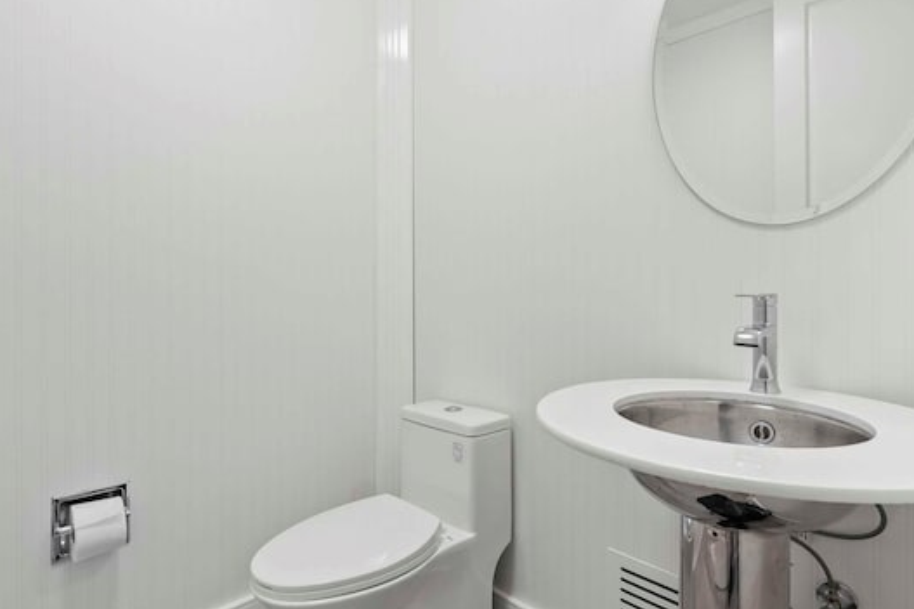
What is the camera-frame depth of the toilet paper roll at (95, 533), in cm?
123.0
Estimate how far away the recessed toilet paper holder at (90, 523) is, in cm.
123.3
